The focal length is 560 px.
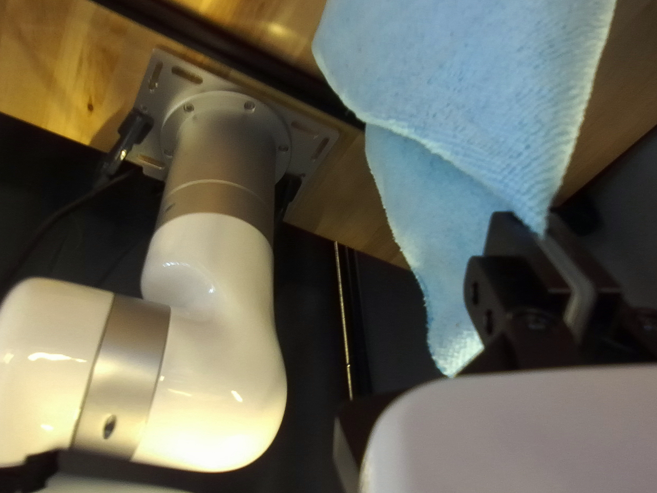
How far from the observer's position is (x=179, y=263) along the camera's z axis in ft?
1.293

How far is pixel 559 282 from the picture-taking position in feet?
0.392

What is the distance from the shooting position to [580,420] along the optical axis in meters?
0.072

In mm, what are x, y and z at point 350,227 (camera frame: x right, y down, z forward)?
(24, -22, 646)

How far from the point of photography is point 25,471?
292 millimetres

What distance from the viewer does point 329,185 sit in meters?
0.600

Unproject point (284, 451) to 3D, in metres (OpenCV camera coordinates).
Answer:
(-0.061, 0.281, 0.752)

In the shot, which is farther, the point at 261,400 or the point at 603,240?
the point at 603,240

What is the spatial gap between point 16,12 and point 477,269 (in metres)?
0.469

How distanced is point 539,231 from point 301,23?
39.3 cm

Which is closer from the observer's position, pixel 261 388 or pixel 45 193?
pixel 261 388

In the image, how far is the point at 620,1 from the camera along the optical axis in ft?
1.614

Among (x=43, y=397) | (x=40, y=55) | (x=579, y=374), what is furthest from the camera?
(x=40, y=55)

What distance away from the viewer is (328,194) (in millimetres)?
611

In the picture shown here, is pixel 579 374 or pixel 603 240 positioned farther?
pixel 603 240

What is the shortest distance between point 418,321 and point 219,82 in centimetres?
42.5

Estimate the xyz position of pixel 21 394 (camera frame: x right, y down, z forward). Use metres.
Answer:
(-0.171, 0.083, 0.296)

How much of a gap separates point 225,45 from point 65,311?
27.3 cm

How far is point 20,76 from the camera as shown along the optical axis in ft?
1.597

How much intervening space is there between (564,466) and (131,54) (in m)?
0.500

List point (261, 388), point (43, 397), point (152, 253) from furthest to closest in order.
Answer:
point (152, 253) → point (261, 388) → point (43, 397)

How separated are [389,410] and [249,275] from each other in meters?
0.333

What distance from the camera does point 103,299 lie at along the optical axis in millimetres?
334
